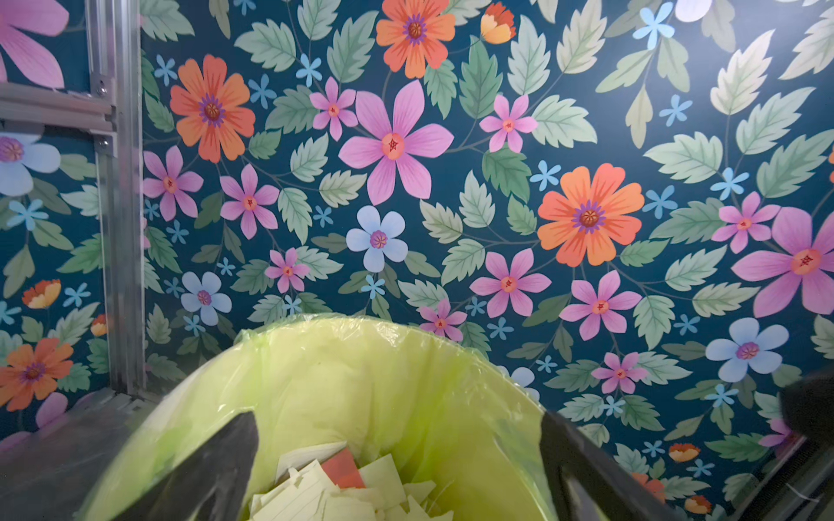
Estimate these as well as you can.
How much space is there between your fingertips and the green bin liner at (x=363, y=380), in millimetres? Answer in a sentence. The separation between the fingertips and the green bin liner at (x=363, y=380) measures 208 mm.
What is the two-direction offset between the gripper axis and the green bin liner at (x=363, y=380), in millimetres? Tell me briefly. It's 39 mm left and 142 mm down.
